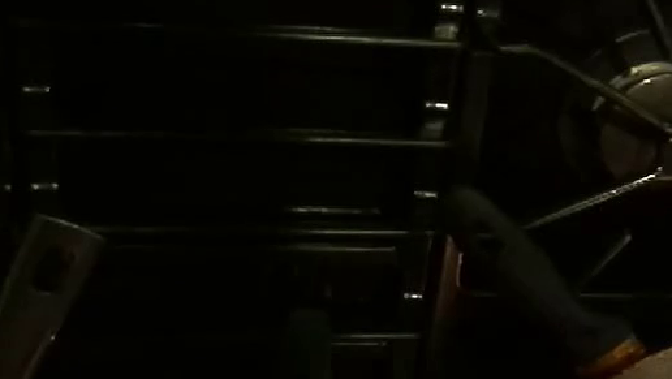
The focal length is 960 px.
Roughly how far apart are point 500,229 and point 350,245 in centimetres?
11.9

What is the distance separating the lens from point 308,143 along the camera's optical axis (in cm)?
48.6

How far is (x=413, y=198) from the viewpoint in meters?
0.508

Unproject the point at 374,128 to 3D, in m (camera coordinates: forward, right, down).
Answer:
(0.488, 0.020, -0.031)

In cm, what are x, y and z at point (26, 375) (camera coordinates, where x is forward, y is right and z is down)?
(39.2, -12.4, 7.6)

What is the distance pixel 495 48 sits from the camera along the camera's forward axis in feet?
1.542

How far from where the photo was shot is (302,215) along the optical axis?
1.673 ft

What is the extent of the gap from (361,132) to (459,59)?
61mm

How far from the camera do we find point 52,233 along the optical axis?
35.6cm

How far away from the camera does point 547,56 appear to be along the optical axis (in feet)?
1.543

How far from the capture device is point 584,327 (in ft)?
1.531

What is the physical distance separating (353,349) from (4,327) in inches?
8.81

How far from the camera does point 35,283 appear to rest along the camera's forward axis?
37.0 cm

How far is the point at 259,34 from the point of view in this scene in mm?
453

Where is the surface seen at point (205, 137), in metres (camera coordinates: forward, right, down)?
(0.476, -0.063, -0.025)

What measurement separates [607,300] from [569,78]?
4.97 inches

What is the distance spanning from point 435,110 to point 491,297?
0.120 m
